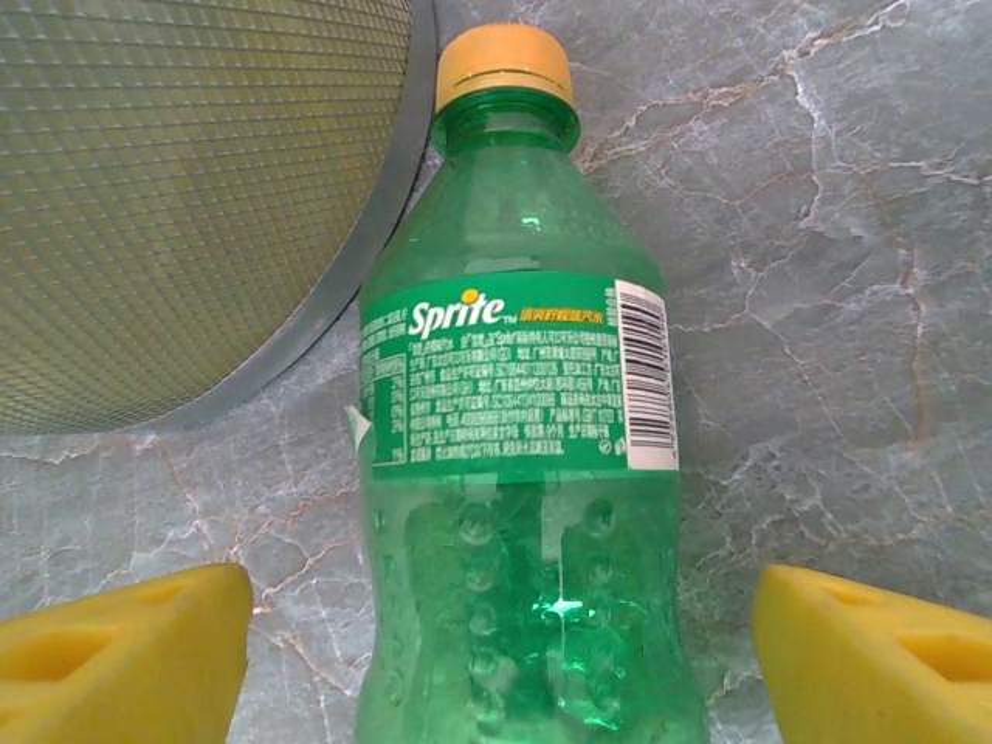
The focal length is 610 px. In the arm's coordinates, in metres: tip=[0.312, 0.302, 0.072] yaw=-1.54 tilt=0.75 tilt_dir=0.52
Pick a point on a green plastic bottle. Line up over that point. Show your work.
Green plastic bottle: at (518, 453)
Spot straight below the gripper: (504, 594)
Error right in the image: about 0.005 m
Error up in the image: about 0.021 m
Image right, in the arm's axes = (cos(yaw), sin(yaw)) = (cos(-1.54), sin(-1.54)) = (0.031, -1.000)
Image up, in the arm's axes = (-sin(yaw), cos(yaw)) = (1.000, 0.031)
Move = error right * image right + error up * image up = 0.005 * (0.031, -1.000) + 0.021 * (1.000, 0.031) = (0.021, -0.004) m
Goal = tip + move = (0.312, 0.302) + (0.021, -0.004) = (0.333, 0.298) m
Distance to move = sqrt(0.021^2 + (-0.004)^2) = 0.021 m
Already lined up (within 0.02 m)? 0.021 >= 0.02, so no
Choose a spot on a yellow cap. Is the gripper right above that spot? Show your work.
Yellow cap: at (498, 55)
Spot straight below the gripper: (504, 594)
Error right in the image: about -0.006 m
Error up in the image: about 0.102 m
Image right, in the arm's axes = (cos(yaw), sin(yaw)) = (cos(-1.54), sin(-1.54)) = (0.031, -1.000)
Image up, in the arm's axes = (-sin(yaw), cos(yaw)) = (1.000, 0.031)
Move = error right * image right + error up * image up = -0.006 * (0.031, -1.000) + 0.102 * (1.000, 0.031) = (0.102, 0.009) m
Goal = tip + move = (0.312, 0.302) + (0.102, 0.009) = (0.414, 0.311) m
Distance to move = sqrt(0.102^2 + 0.009^2) = 0.102 m
Lined up (within 0.02 m)? 0.102 >= 0.02, so no
